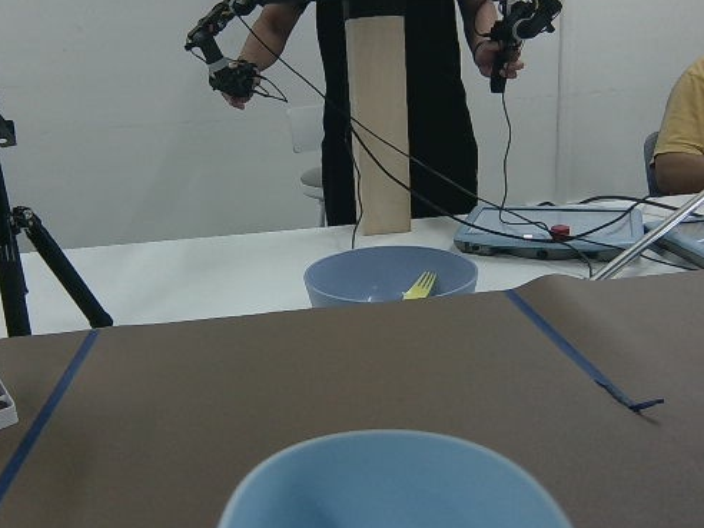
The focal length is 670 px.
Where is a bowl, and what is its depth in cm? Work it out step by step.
Position in the image: (371, 274)
Endpoints: (305, 281), (473, 265)
Apparent span = sqrt((473 - 305)^2 + (281 - 265)^2) = 169 px
Real span ≈ 19.6 cm
Depth = focal length * real span / apparent span = 670 * 19.6 / 169 = 77.7 cm
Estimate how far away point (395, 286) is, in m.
0.823
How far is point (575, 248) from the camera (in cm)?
101.2
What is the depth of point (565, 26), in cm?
246.4
